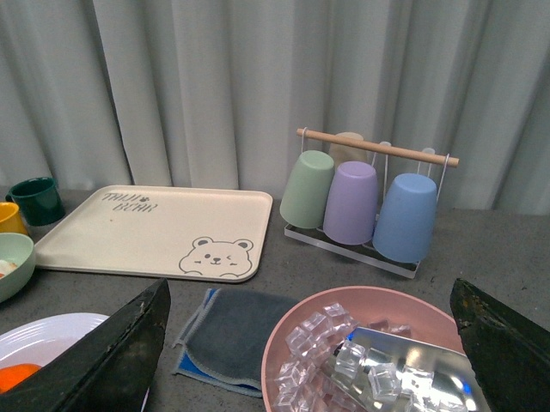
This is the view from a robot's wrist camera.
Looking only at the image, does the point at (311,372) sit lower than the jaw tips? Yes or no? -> Yes.
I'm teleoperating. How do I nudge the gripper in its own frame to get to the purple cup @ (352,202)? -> Right: 9.8 cm, then down: 15.7 cm, then forward: 34.0 cm.
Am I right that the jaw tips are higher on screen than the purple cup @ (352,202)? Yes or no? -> No.
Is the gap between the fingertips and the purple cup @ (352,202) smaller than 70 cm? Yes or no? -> Yes.
